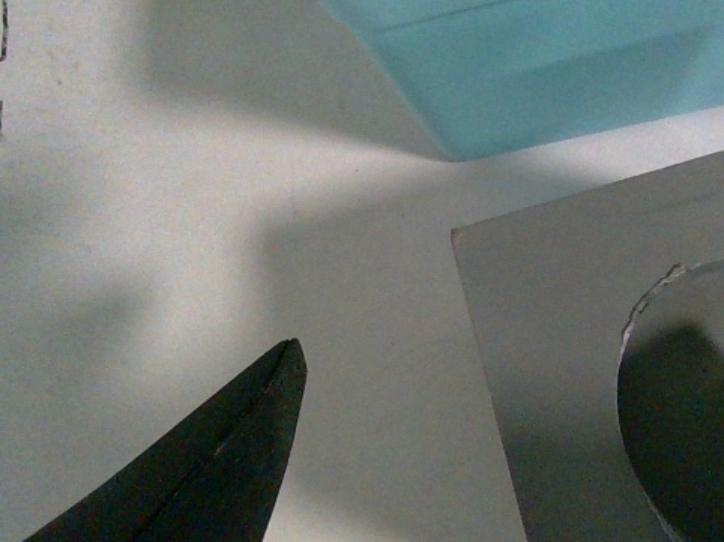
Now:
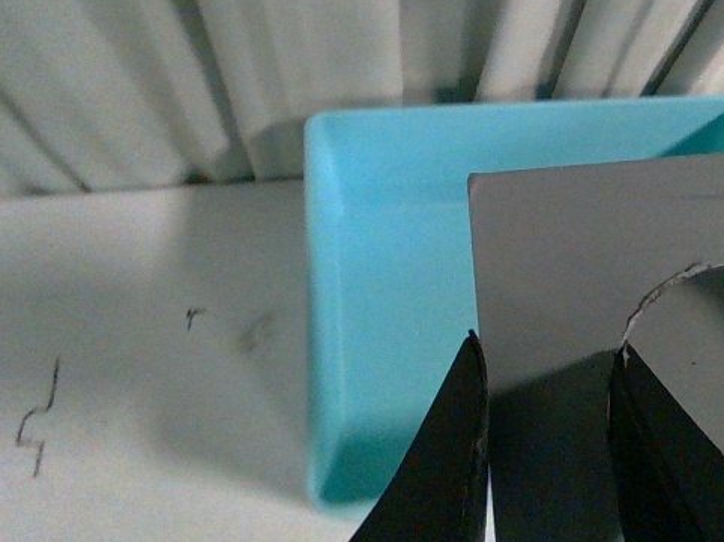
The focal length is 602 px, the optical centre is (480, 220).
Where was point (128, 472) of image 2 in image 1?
[114, 126]
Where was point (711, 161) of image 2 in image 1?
moved
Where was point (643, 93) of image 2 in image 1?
out of view
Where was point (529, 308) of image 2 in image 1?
moved
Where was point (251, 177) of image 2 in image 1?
out of view
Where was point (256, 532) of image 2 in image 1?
[299, 187]
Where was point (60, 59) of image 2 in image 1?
out of view
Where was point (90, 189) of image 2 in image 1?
out of view
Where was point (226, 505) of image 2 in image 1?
[251, 156]
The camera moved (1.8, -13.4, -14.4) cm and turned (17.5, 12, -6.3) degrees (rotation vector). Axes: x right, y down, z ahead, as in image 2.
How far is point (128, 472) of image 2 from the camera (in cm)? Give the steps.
Match in image 1: (114, 126)
Lens distortion: small
Corrected for the turn = (114, 126) rotated by (-17.5, -12, 6.3) degrees = (-76, 258)
Parallax in y = 258 - 472 = -214 px
Pixels from centre = 258 - 220 = 38 px
Depth = (focal length × move down - pixels from centre × move ahead) / parallax = (602 × (-13.4) - 38 × (-14.4)) / (-214) = (-8066.8 - (-547.2)) / (-214) = -7519.6 / (-214) = 35.1 cm
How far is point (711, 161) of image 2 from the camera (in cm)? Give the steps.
Match in image 1: it moved, so can't triangulate
Depth by eye ≈ 10.2 cm
